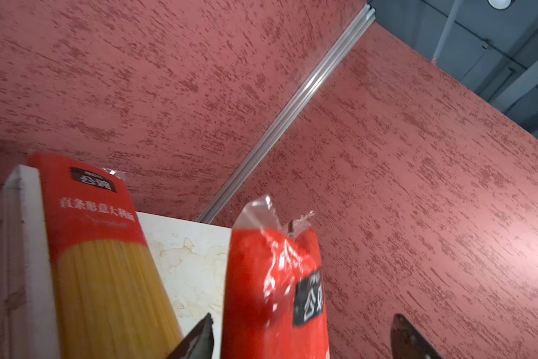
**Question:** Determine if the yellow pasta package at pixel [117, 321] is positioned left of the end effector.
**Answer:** Yes

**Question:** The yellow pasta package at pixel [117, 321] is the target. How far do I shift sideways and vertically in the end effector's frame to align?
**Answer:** Left 4.9 inches / down 2.5 inches

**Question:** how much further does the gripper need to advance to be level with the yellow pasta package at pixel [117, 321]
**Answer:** About 1.9 inches

